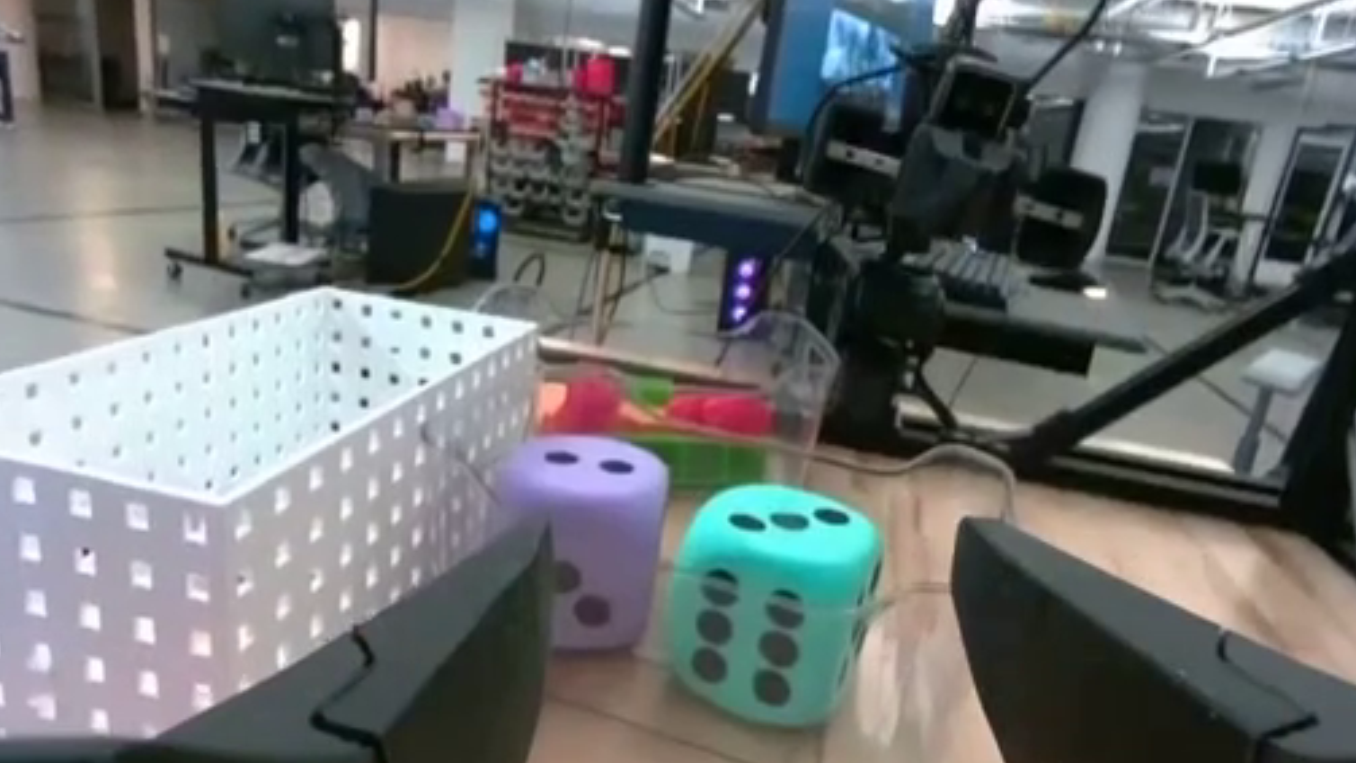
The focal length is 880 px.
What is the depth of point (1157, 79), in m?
4.138
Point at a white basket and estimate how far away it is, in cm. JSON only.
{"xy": [165, 516], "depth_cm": 26.1}
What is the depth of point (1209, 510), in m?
0.701
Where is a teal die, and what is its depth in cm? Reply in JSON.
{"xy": [772, 602], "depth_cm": 36.1}
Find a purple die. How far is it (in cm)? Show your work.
Position in the image: (586, 535)
Opposite edges: (582, 435), (582, 651)
Size in the image = 651 - 435 = 216 px
True size ≈ 10.6 cm
Distance from the camera = focal length * true size / size in the image = 880 * 10.6 / 216 = 43.2 cm
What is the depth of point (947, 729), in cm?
37.2
